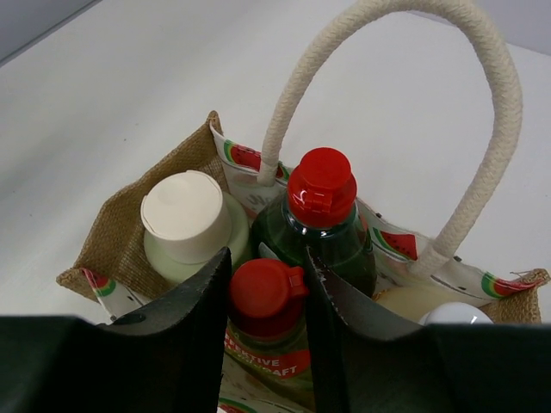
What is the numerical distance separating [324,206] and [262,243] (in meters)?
0.066

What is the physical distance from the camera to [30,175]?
0.401 meters

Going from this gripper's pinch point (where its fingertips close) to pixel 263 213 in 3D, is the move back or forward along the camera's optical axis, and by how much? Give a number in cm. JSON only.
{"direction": "forward", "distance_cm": 4.9}

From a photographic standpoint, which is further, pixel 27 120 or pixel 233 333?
pixel 27 120

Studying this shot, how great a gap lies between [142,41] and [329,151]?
0.505m

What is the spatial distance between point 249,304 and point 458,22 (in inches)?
5.31

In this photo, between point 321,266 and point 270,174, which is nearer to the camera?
point 321,266

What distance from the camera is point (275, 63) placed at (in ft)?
1.580

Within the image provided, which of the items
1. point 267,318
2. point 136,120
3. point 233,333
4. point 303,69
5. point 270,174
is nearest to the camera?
point 267,318

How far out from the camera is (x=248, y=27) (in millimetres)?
526

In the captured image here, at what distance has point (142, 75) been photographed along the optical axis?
0.482 metres

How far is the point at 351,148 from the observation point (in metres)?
0.399

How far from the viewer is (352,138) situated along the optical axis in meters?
0.406

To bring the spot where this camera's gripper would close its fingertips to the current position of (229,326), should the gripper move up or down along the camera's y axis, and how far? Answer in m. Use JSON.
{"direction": "down", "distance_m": 0.028}

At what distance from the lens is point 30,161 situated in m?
0.412

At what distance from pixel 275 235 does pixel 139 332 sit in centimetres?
11.8

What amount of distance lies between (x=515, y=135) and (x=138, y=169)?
36.8cm

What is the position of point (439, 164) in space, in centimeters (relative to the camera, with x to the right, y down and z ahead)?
(18.7, -5.1, 38.1)

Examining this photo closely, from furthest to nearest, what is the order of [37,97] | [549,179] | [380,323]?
[37,97], [549,179], [380,323]

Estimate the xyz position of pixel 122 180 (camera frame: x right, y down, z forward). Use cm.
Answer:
(-17.8, -3.4, 39.1)

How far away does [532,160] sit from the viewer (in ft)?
1.240

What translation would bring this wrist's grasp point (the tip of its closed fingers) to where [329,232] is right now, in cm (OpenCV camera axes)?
(2.9, -0.9, 0.7)

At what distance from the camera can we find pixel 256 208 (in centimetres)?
26.4

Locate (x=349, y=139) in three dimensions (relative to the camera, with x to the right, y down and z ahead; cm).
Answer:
(8.9, -8.4, 40.6)

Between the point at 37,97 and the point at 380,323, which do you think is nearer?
the point at 380,323

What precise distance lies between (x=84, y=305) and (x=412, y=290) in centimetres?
29.4

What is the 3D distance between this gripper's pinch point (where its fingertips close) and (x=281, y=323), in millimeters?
38
